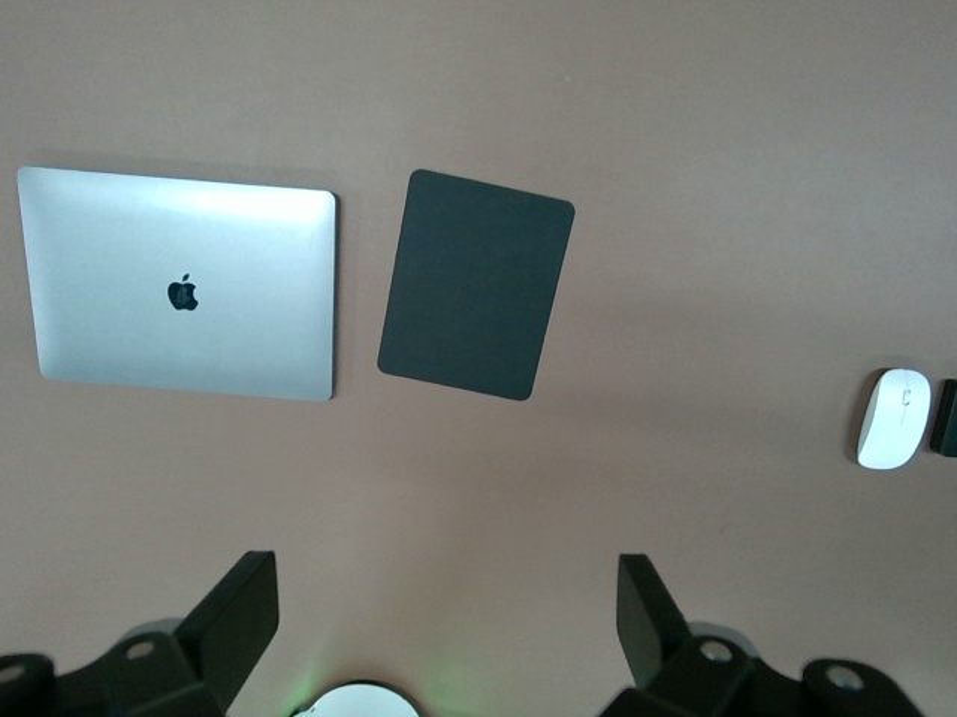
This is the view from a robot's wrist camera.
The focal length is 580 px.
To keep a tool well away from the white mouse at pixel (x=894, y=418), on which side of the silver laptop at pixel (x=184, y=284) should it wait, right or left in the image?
left
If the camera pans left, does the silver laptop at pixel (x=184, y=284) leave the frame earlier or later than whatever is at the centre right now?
later
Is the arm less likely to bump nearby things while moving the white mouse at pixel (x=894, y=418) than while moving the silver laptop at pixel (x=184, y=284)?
yes
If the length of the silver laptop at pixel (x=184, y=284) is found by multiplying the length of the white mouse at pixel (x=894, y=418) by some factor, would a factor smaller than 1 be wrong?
yes
